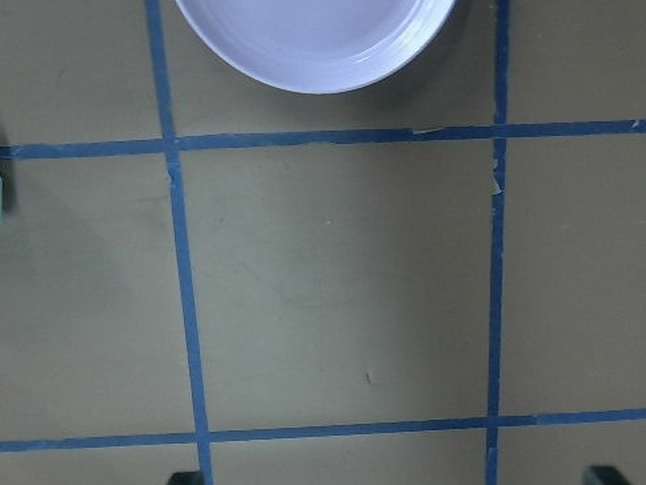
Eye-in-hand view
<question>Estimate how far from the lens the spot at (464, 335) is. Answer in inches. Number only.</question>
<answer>19.4</answer>
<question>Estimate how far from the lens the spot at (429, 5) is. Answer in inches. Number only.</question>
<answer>16.4</answer>
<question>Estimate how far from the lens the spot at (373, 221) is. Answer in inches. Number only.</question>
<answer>18.5</answer>
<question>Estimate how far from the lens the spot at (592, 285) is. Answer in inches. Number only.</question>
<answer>19.1</answer>
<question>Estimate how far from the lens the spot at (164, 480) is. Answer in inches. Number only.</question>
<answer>20.5</answer>
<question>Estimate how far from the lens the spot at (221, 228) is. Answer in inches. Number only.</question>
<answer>18.5</answer>
